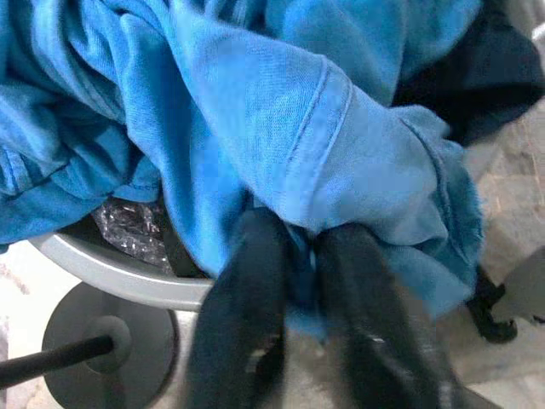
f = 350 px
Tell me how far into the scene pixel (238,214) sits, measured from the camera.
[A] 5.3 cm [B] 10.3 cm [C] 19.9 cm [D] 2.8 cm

B

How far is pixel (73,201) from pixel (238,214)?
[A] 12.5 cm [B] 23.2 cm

A

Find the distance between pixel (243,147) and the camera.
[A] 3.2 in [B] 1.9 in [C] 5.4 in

A

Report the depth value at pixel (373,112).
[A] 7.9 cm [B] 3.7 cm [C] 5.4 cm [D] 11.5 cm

A

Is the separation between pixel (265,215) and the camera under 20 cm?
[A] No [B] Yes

B

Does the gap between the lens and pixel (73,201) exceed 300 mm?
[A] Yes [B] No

B

